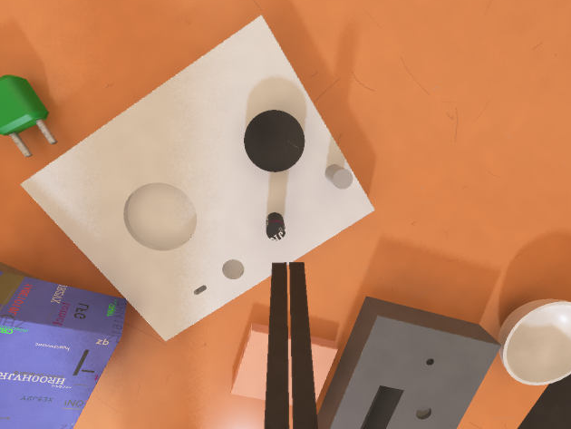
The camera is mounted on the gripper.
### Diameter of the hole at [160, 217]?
4.8 cm

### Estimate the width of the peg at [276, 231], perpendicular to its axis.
1.2 cm

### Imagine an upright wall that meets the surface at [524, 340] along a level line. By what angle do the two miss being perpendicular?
0 degrees

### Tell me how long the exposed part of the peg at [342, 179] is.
2.5 cm

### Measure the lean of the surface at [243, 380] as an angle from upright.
90 degrees

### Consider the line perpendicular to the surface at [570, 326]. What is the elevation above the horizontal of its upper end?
37 degrees

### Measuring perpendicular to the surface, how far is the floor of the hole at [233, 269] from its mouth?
0.7 cm

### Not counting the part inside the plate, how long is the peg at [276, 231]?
2.3 cm

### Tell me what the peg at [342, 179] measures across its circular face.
1.3 cm

